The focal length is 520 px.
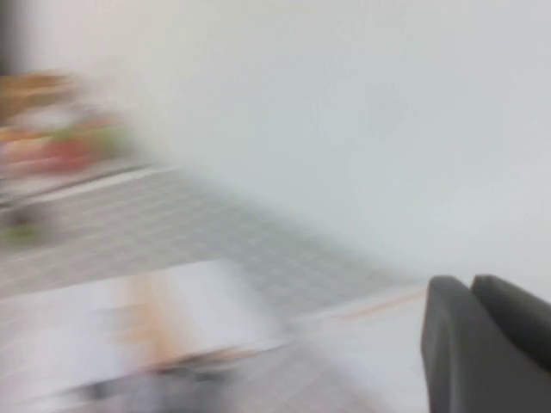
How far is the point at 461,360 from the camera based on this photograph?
0.208 feet

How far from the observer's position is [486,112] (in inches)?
24.62

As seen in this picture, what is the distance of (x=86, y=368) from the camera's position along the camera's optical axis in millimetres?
563

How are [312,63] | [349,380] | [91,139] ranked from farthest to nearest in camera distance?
1. [91,139]
2. [312,63]
3. [349,380]

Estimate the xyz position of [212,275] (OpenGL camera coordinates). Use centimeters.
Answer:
(-8.2, -9.3, -75.9)

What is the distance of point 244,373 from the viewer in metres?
0.574

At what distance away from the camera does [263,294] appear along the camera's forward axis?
2.348 ft

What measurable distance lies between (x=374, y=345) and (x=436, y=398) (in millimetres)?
542

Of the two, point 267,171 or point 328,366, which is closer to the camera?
point 328,366

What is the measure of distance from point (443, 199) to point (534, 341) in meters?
0.660

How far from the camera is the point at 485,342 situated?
0.070 m

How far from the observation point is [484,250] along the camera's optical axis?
2.240 feet

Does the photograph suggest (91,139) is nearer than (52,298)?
No

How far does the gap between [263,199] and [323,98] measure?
0.797ft

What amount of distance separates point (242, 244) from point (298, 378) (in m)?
0.318

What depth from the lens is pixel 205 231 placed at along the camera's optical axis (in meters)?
0.898

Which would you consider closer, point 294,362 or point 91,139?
point 294,362

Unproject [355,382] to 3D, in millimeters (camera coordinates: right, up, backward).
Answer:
(94, -185, -568)

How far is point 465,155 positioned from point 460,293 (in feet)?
2.001

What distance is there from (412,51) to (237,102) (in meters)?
0.368

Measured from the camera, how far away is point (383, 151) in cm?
74.7

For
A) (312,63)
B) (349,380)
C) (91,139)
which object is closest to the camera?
(349,380)

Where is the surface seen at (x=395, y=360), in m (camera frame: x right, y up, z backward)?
(0.146, -0.171, -0.602)
